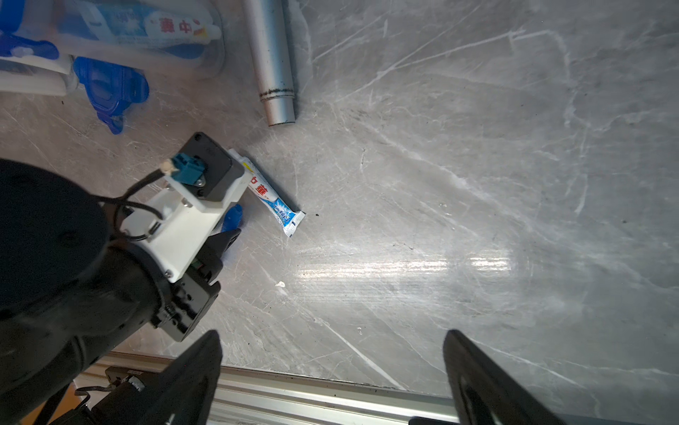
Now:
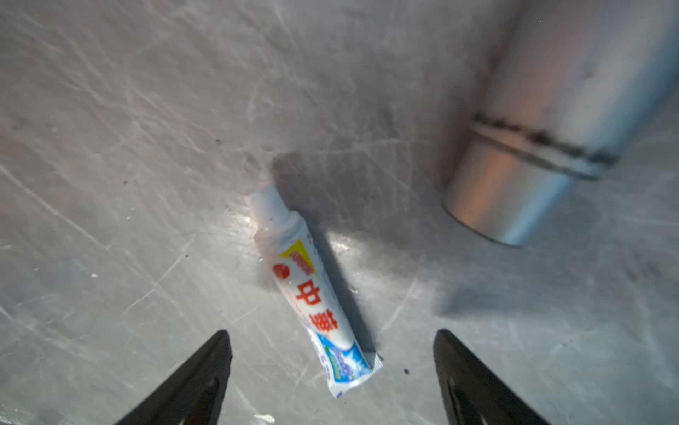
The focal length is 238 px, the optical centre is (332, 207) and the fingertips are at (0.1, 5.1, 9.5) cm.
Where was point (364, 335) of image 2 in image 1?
[292, 203]
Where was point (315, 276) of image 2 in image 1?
[253, 173]
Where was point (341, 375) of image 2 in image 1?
[283, 219]
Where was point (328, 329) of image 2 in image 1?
[264, 193]
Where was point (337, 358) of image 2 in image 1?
[274, 207]
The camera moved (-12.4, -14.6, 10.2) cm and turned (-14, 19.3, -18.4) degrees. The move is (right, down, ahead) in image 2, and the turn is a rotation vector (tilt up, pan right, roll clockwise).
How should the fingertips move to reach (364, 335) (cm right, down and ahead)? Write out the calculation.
Same point in image 1: (292, 203)
Lens distortion: small
Corrected for the turn = (292, 203) rotated by (14, -19.3, 18.4) degrees = (213, 110)
Parallax in y = 110 - 335 = -225 px
Pixels from centre = 110 - 207 = -97 px
Depth = (focal length · move down - pixels from centre · move ahead) / parallax = (238 · (-14.6) - (-97) · 10.2) / (-225) = (-3474.8 - (-989.4)) / (-225) = -2485.4 / (-225) = 11.0 cm
Right of the camera ≈ 1.5 cm
Down from the camera ≈ 5.5 cm
From the fingertips = (right, down, depth) - fingertips = (1.5, 5.5, 11.0) - (0.1, 5.1, 9.5) = (1.4, 0.4, 1.5) cm
If I closed now, would that point be between the fingertips? maybe
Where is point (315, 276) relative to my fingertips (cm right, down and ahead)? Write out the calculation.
Same point in image 1: (253, 173)
Lens distortion: small
Corrected for the turn = (253, 173) rotated by (14, -19.3, 18.4) degrees = (168, 51)
Parallax in y = 51 - 276 = -225 px
Pixels from centre = 51 - 207 = -156 px
Depth = (focal length · move down - pixels from centre · move ahead) / parallax = (238 · (-14.6) - (-156) · 10.2) / (-225) = (-3474.8 - (-1591.2)) / (-225) = -1883.6 / (-225) = 8.4 cm
Right of the camera = (x - centre x) · depth / focal length = (315 - 332) · 8.4 / 238 = -0.6 cm
Down from the camera = (y - centre y) · depth / focal length = (276 - 207) · 8.4 / 238 = 2.4 cm
From the fingertips = (right, down, depth) - fingertips = (-0.6, 2.4, 8.4) - (0.1, 5.1, 9.5) = (-0.7, -2.7, -1.1) cm
If I closed now, would that point be between the fingertips? no
